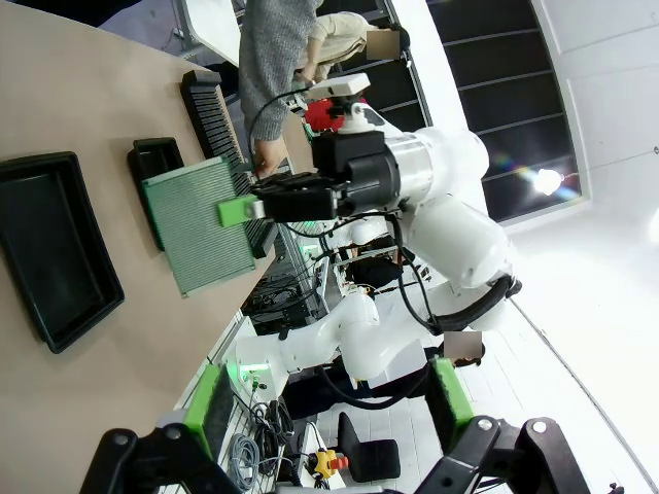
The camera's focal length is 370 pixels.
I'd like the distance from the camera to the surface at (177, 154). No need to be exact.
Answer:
I'd say 0.62 m.
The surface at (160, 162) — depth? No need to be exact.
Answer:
Close to 0.60 m.
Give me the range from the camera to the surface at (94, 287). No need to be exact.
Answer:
The surface at (94, 287) sits about 0.38 m away.
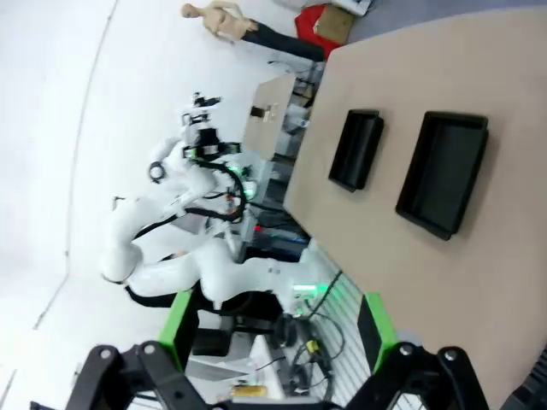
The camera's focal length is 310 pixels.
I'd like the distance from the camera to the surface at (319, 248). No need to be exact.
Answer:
I'd say 1.07 m.
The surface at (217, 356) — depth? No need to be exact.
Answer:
Close to 2.79 m.
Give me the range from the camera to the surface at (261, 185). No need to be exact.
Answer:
The surface at (261, 185) sits about 2.04 m away.
